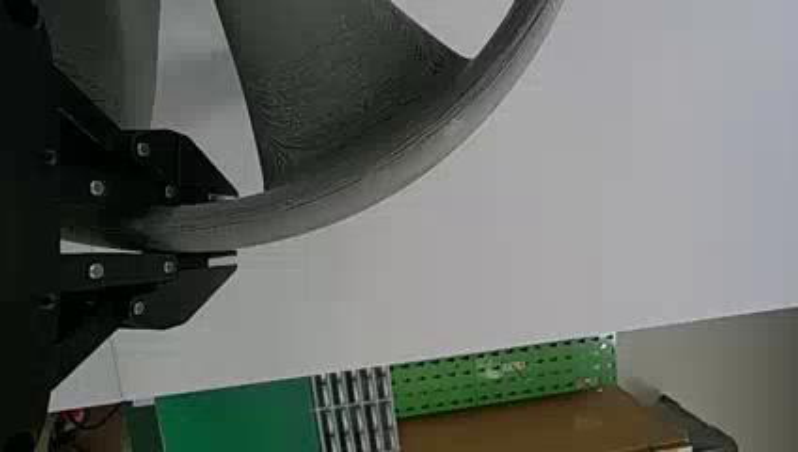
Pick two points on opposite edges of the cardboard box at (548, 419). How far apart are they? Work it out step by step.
True size ≈ 72.6 cm
Edges: (413, 419), (657, 419)
Size in the image = 657 - 413 = 244 px
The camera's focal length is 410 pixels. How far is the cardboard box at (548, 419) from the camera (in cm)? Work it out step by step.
Distance from the camera = focal length × true size / size in the image = 410 × 72.6 / 244 = 122.0 cm
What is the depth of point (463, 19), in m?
0.355
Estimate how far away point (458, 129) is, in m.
0.121
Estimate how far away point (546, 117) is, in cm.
37.2
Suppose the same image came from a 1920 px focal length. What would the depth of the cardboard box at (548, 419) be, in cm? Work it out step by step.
Distance from the camera = focal length × true size / size in the image = 1920 × 72.6 / 244 = 571.3 cm
